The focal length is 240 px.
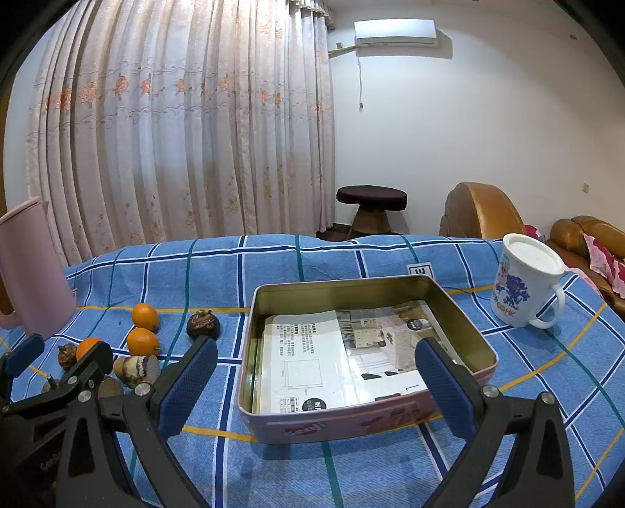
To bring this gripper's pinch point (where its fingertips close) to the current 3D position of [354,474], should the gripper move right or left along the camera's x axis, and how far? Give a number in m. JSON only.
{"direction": "right", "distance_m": 0.025}

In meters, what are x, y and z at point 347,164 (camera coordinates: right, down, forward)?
(0.334, -1.081, 2.299)

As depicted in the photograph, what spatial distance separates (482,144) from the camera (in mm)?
1623

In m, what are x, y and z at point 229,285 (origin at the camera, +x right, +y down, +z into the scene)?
(-0.107, 0.020, 0.289)

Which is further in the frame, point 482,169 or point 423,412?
point 482,169

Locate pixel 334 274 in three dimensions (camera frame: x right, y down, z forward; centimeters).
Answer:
(2.3, 0.6, 29.3)

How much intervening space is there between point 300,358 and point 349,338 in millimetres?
56

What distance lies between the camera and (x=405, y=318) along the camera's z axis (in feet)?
0.857

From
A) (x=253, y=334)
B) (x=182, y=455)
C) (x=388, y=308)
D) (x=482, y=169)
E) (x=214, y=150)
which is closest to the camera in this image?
(x=182, y=455)

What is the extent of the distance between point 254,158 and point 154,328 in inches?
54.56

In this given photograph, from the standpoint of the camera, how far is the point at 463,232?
47.20 inches

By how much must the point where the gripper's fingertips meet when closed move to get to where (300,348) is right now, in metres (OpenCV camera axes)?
(-0.016, 0.042, 0.099)

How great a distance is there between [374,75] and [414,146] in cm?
84.5

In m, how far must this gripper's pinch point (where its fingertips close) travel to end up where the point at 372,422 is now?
0.078

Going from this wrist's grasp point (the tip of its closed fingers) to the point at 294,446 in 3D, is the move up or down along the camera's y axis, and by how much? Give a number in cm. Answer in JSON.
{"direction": "down", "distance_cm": 9.1}

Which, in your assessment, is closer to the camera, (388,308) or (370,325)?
(370,325)

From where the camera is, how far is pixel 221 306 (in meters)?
0.280

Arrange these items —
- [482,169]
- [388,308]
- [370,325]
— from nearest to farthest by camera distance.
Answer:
[370,325]
[388,308]
[482,169]

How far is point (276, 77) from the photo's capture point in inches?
51.42

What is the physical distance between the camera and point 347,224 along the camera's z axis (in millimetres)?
2578

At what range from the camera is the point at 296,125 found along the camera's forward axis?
5.553 ft

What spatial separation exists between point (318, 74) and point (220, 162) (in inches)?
57.56

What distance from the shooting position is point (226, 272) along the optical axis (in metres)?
0.294

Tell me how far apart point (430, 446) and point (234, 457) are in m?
0.143

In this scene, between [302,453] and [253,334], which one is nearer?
[302,453]

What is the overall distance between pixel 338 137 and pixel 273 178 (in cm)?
108.9

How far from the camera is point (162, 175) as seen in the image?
0.923 m
